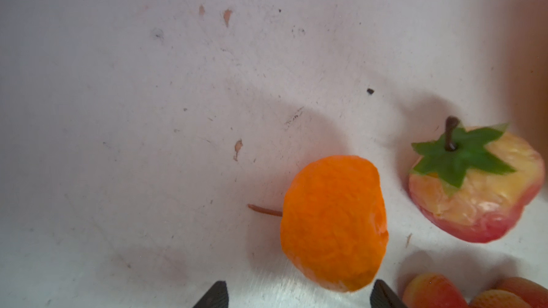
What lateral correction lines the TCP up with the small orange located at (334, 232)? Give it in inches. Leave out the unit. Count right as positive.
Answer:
0.6
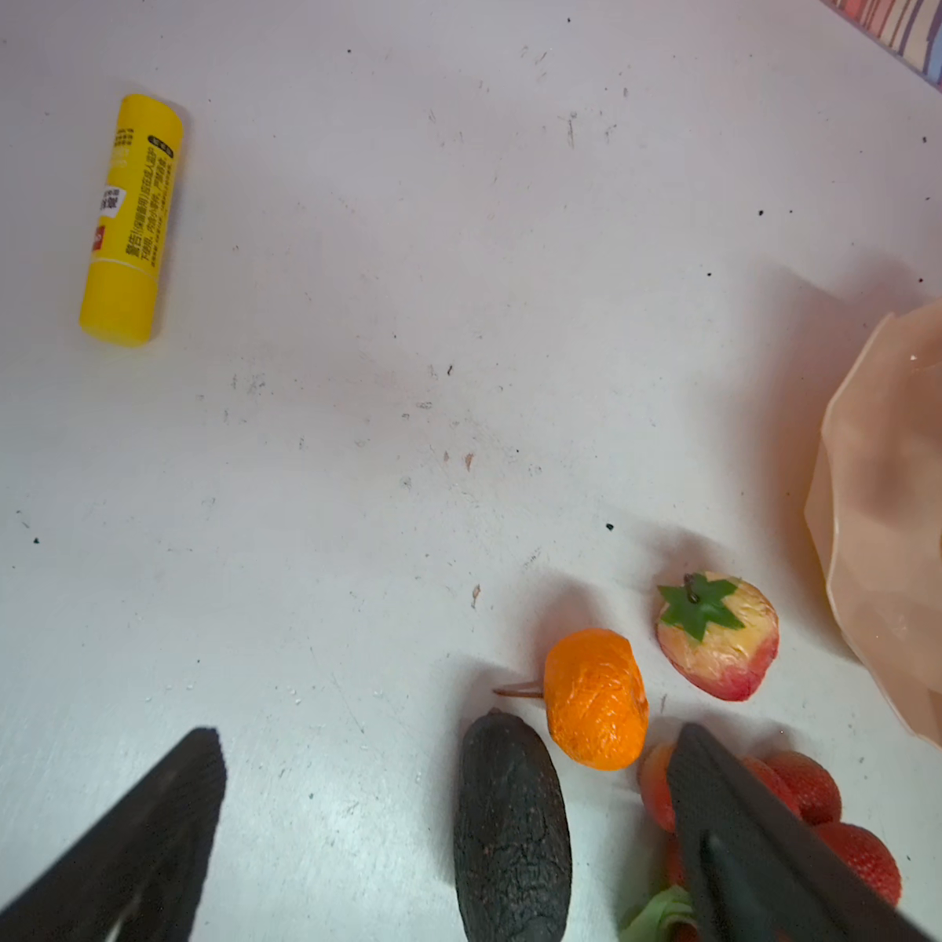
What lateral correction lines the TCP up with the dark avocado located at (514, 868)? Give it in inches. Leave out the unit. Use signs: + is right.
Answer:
1.3
